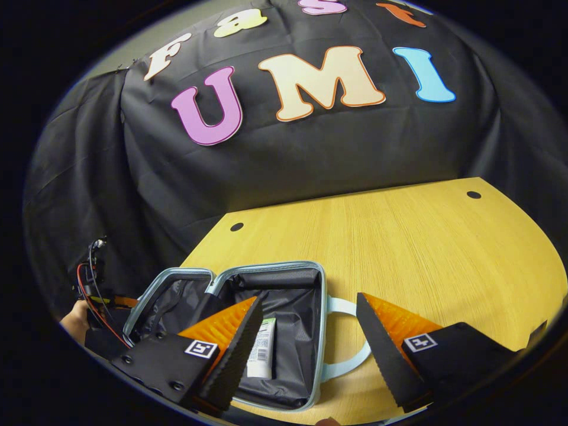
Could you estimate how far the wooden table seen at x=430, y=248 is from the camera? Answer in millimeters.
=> 338 mm.
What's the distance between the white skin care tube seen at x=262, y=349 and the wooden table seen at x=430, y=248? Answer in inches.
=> 16.8 in.
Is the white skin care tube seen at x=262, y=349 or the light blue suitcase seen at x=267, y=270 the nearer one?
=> The white skin care tube.
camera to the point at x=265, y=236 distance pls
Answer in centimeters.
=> 59.2 cm.
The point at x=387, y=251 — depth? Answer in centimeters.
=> 38.6 cm.
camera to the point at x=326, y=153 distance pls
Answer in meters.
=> 0.579 m.
